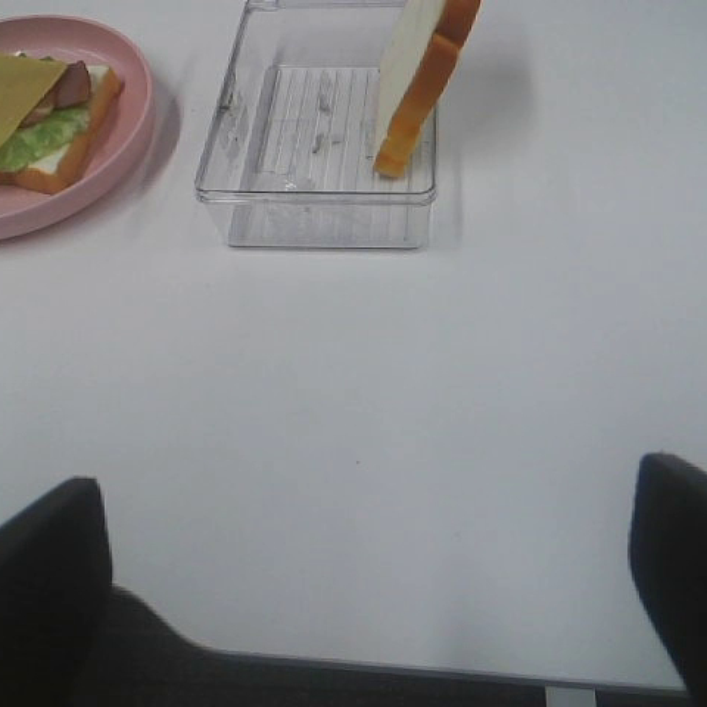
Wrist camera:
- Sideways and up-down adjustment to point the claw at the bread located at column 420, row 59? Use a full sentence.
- Aiming the tool tip at the bread located at column 420, row 59 without moving forward requires 4.0 centimeters to the right and 6.5 centimeters up.
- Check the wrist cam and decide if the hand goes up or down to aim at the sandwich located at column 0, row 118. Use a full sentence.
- Going by the hand-eye camera, the hand must shift toward the sandwich located at column 0, row 118 up.
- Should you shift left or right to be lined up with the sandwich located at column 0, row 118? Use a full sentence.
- The sandwich located at column 0, row 118 is positioned to the gripper's left.
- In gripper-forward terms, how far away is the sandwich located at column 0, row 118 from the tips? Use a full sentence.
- In the gripper's forward direction, the gap from the tips to the sandwich located at column 0, row 118 measures 37.4 centimeters.
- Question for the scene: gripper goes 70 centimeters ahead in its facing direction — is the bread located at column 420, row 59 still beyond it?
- Nope
